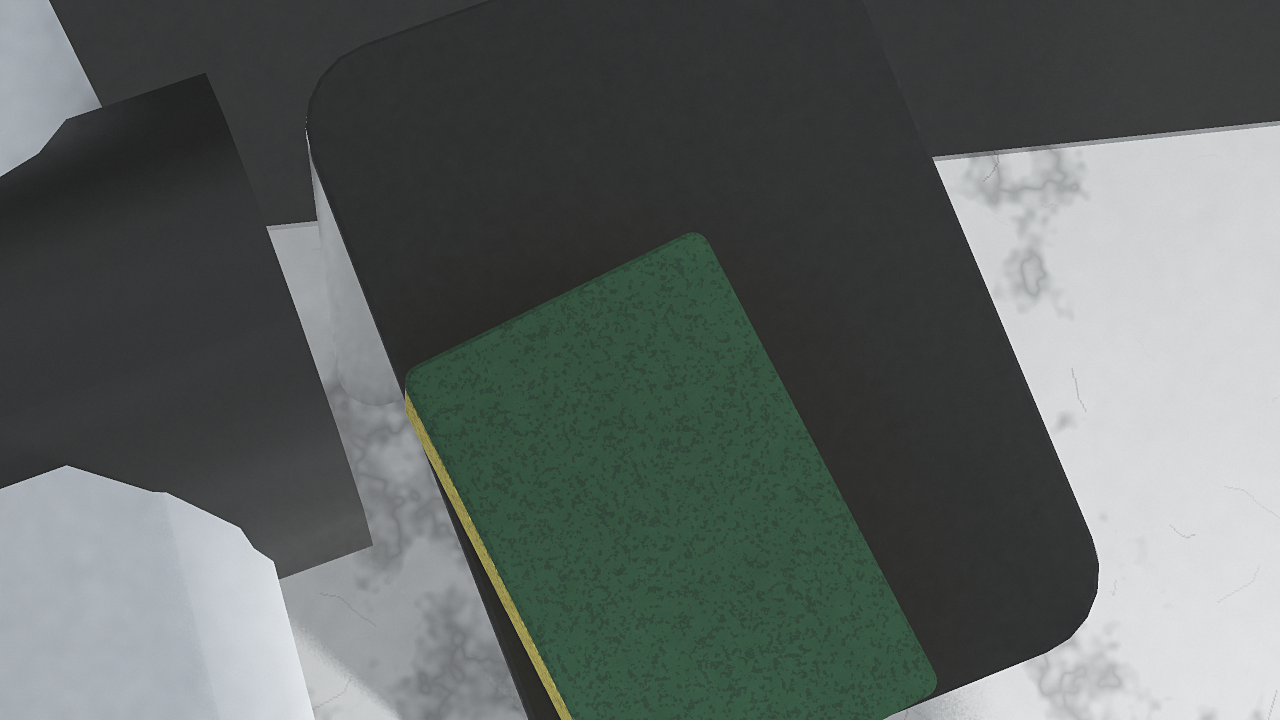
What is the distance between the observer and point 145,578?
416mm

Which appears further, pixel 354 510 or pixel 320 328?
pixel 320 328

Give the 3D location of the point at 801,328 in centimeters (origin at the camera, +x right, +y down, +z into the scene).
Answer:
(3.3, -0.7, 57.0)

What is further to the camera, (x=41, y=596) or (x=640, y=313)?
(x=640, y=313)

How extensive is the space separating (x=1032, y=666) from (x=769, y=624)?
33.3 centimetres

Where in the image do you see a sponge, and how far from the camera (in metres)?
(662, 508), 0.527 metres

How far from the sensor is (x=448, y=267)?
56.6 centimetres

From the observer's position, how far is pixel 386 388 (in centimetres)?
81.2

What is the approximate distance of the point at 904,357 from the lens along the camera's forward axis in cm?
57.0

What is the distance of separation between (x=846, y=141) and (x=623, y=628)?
0.121 metres

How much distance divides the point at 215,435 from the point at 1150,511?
486mm

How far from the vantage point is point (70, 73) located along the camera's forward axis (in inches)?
17.97

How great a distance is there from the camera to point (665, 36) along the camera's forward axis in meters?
0.579

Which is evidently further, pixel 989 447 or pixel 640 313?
pixel 989 447

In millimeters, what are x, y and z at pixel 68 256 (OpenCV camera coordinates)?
(-87, -16, 421)

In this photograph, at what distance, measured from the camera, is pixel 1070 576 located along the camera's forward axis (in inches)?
22.24

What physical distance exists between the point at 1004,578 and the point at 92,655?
220 millimetres

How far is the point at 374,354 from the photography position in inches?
29.74
